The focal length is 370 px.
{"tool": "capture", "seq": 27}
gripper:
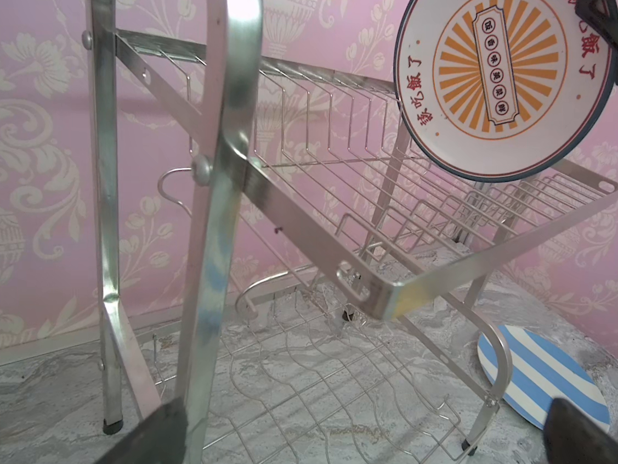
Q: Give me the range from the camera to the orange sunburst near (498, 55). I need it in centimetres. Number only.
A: 30.9
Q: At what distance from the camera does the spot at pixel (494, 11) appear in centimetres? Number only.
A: 29.8
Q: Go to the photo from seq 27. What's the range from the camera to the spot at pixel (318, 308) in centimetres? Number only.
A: 58.6
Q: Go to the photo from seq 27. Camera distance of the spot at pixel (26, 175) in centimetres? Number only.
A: 38.7
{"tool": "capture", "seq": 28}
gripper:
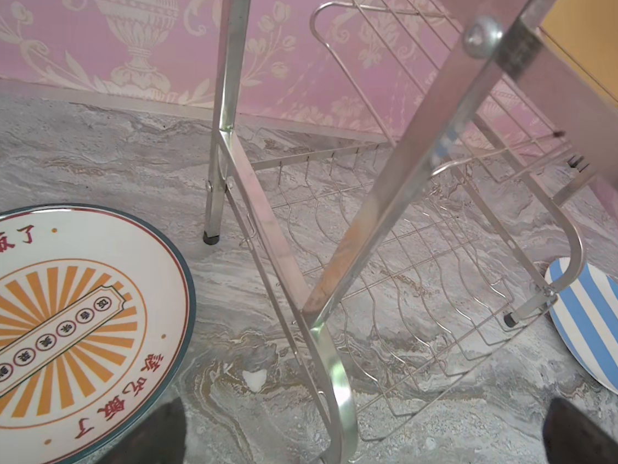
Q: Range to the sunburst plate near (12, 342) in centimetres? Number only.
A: 31.7
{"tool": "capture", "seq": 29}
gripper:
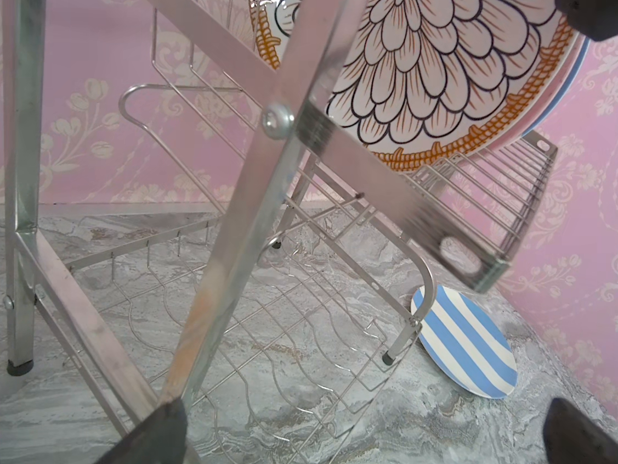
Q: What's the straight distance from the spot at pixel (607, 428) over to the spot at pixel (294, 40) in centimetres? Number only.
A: 80.6
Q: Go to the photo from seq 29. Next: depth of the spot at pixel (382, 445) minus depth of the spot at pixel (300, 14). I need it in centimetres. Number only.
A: 32.4
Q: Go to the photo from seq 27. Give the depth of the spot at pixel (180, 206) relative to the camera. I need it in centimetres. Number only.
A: 48.4
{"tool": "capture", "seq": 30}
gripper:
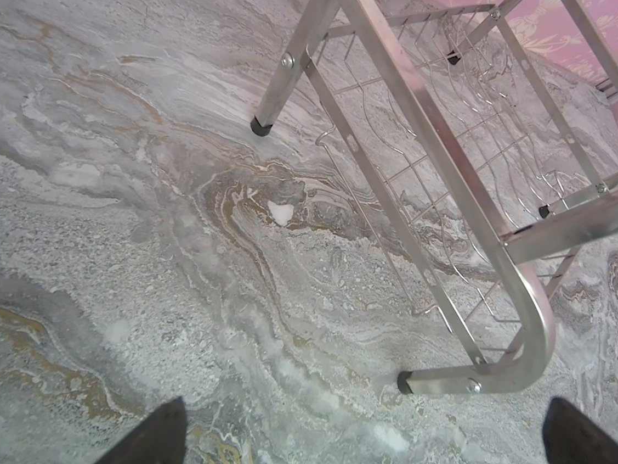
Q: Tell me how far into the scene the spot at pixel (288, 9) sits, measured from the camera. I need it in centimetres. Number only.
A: 36.5
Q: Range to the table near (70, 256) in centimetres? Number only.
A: 23.3
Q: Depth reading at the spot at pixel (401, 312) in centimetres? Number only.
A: 31.5
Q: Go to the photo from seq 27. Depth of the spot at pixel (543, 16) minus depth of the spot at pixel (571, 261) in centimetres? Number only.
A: -45.8
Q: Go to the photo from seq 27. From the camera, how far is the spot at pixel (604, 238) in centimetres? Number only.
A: 67.4
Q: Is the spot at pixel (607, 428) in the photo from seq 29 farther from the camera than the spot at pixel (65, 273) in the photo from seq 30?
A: Yes
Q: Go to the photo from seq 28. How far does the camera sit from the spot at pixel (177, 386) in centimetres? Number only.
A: 33.1
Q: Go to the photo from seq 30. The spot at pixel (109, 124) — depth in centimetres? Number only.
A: 26.2
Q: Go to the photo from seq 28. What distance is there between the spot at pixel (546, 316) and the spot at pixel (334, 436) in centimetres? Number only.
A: 41.1
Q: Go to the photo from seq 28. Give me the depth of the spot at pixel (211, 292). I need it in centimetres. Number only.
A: 38.2
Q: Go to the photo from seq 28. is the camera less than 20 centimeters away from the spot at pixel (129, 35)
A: No
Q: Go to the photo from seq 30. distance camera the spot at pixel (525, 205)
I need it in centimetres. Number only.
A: 44.0
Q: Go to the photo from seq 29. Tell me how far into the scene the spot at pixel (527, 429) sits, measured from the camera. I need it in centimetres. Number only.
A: 51.2
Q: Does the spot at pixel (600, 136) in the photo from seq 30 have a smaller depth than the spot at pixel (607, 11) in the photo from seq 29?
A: No
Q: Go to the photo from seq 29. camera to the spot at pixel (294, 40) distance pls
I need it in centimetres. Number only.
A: 9.5
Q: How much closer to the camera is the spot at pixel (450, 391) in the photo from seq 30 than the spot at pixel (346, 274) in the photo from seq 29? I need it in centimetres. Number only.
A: 36.3
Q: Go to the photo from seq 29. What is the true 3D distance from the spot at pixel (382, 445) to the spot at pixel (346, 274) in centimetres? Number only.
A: 24.7
